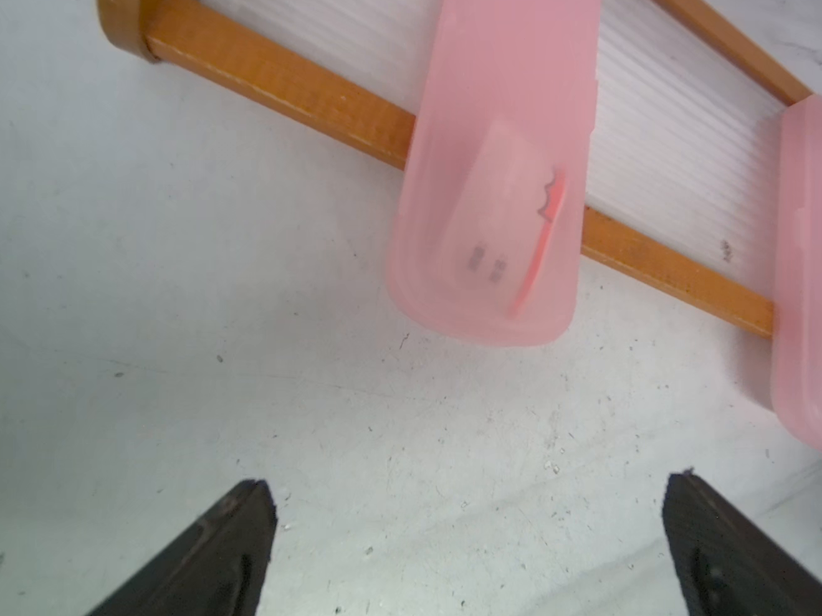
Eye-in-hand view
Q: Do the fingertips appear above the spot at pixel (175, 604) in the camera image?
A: Yes.
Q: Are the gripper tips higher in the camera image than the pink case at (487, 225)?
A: No.
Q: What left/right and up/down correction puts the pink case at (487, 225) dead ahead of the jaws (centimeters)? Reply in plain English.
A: Slide 1.2 centimetres right and 2.9 centimetres up.
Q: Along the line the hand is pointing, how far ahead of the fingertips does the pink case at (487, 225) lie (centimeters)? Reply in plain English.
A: Approx. 7.7 centimetres.
